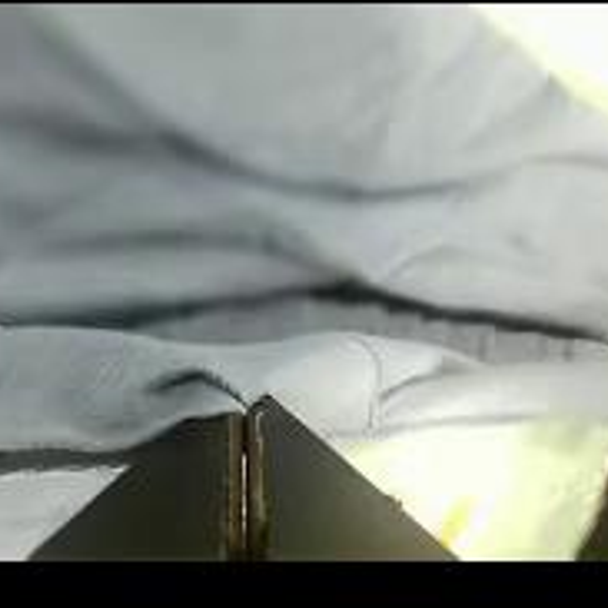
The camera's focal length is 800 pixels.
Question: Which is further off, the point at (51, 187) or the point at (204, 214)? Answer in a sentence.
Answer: Between the point at (51, 187) and the point at (204, 214), the one lying at greater depth is the point at (204, 214).

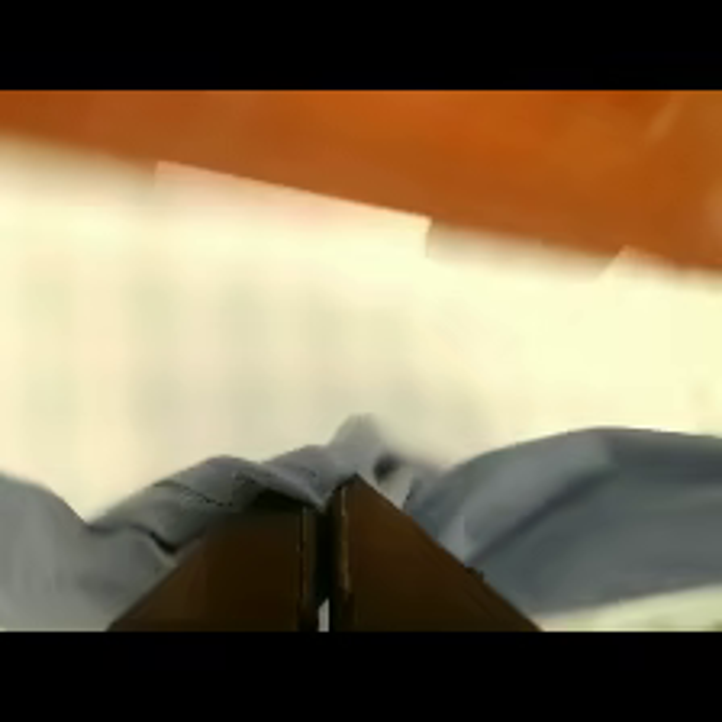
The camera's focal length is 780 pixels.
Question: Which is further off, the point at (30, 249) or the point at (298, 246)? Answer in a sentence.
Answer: Between the point at (30, 249) and the point at (298, 246), the one lying at greater depth is the point at (298, 246).

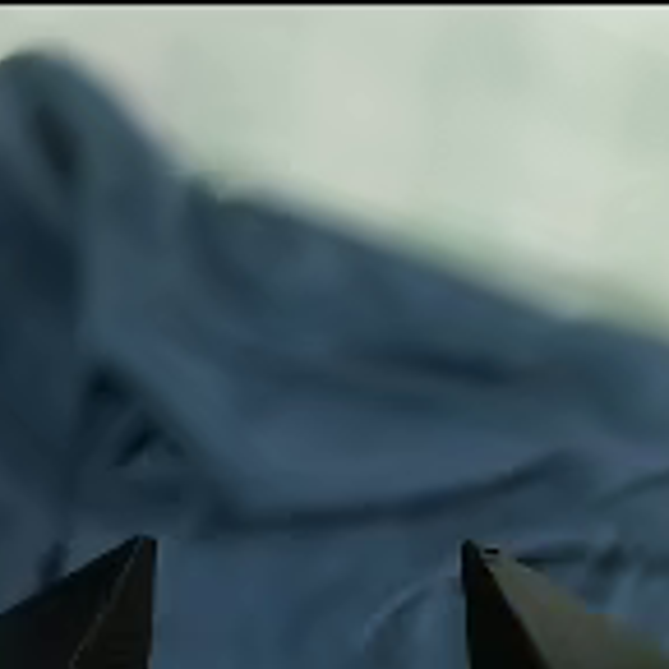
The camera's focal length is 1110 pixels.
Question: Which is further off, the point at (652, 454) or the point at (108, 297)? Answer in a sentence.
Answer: Between the point at (652, 454) and the point at (108, 297), the one lying at greater depth is the point at (652, 454).

